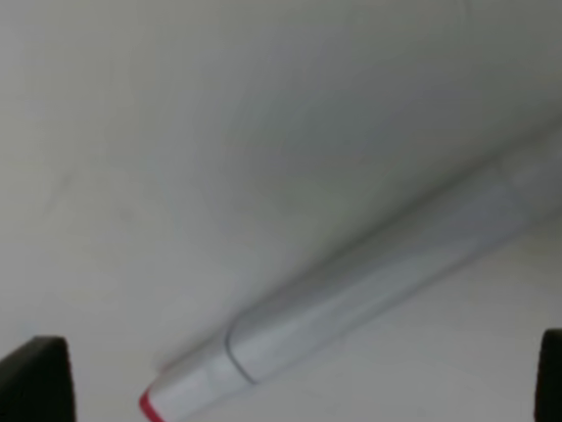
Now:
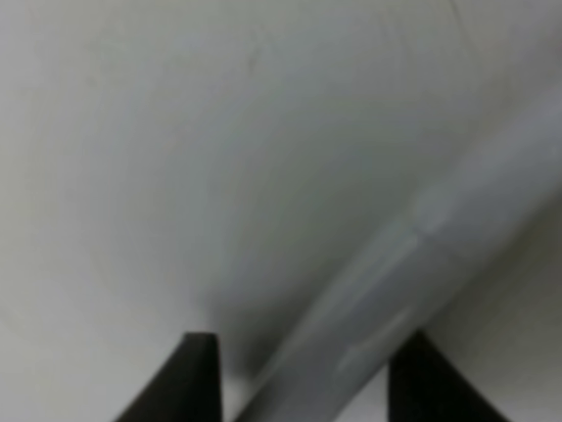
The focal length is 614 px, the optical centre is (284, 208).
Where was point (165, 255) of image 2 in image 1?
[259, 170]
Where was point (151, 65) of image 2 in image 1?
[265, 18]
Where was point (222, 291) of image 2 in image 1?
[301, 200]
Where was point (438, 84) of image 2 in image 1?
[481, 39]
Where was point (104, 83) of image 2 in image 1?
[229, 31]
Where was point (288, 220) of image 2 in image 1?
[358, 143]
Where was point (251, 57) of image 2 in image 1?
[341, 14]
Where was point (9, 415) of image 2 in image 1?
[119, 301]
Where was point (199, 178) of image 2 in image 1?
[292, 108]
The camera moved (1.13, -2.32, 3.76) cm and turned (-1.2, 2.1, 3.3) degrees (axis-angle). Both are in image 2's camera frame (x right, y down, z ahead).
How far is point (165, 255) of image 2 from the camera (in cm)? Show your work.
Same point in image 1: (259, 170)
Lens distortion: small
Corrected for the turn = (259, 170) rotated by (1.2, -2.1, -3.3) degrees = (234, 159)
Disparity in y = 159 - 255 = -96 px
Pixels from centre = 159 - 208 = -49 px
Depth = (focal length · move down - pixels from centre · move ahead) / disparity = (614 · (-2.32) - (-49) · 3.76) / (-96) = (-1424.48 - (-184.24)) / (-96) = -1240.24 / (-96) = 12.9 cm
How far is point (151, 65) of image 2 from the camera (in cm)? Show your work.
Same point in image 1: (265, 18)
Lens distortion: small
Corrected for the turn = (265, 18) rotated by (1.2, -2.1, -3.3) degrees = (231, 5)
Disparity in x = 231 - 151 = 80 px
Pixels from centre = 231 - 284 = -53 px
Depth = (focal length · move right - pixels from centre · move ahead) / disparity = (614 · 1.13 - (-53) · 3.76) / 80 = (693.82 - (-199.28)) / 80 = 893.1 / 80 = 11.2 cm
